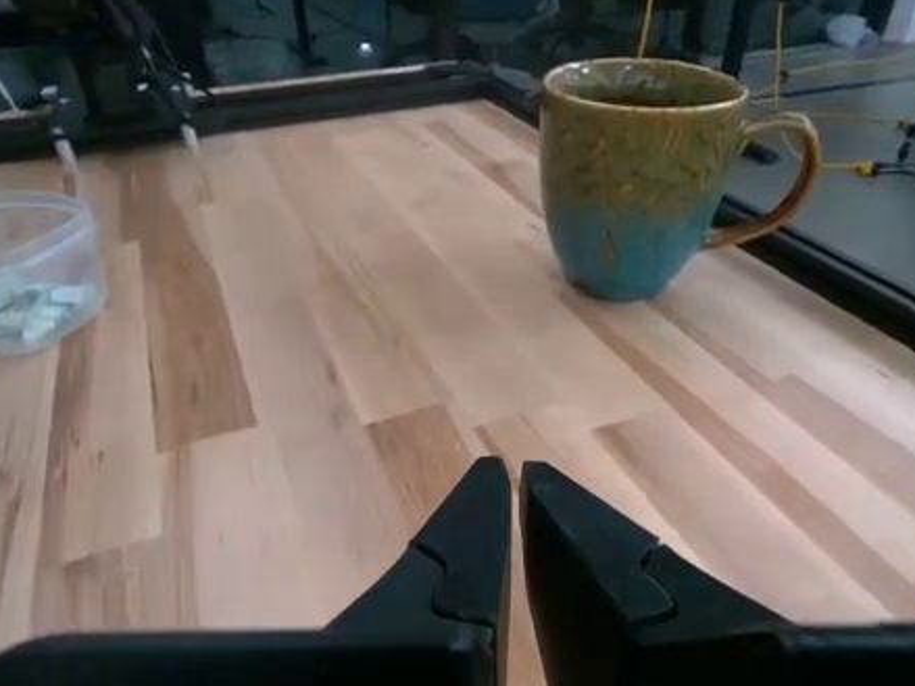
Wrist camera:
1. Could you tell me the width of the green-and-brown glazed mug, in inches? Format: JSON
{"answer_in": 5.7}
2. How far does the camera sit from the green-and-brown glazed mug, in inches? Format: JSON
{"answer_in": 12.3}
